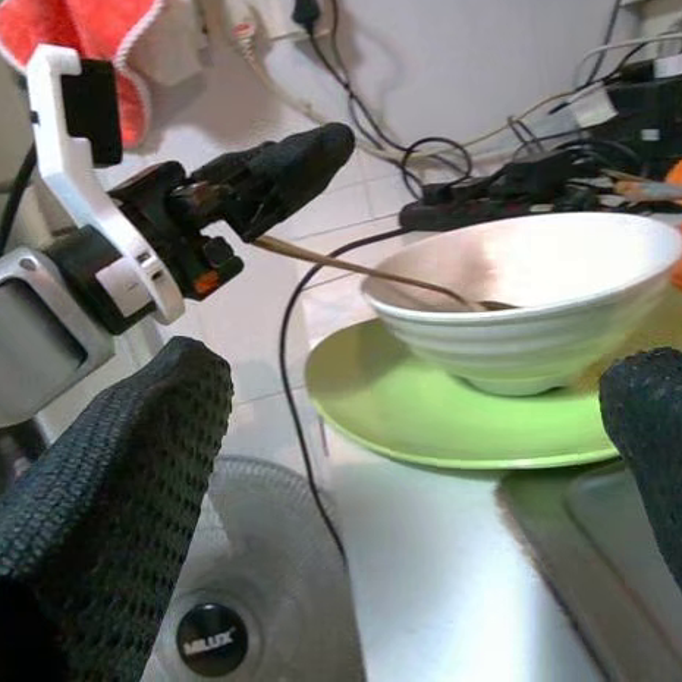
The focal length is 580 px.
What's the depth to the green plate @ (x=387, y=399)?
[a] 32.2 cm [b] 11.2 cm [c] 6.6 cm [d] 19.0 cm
[a] 32.2 cm
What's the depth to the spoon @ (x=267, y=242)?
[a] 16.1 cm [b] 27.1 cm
[b] 27.1 cm
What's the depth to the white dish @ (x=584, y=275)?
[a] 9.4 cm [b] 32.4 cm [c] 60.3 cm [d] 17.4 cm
[b] 32.4 cm
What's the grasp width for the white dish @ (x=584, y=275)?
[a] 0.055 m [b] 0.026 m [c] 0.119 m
[c] 0.119 m
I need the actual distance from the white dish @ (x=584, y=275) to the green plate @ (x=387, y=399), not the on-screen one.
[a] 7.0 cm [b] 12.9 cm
[b] 12.9 cm
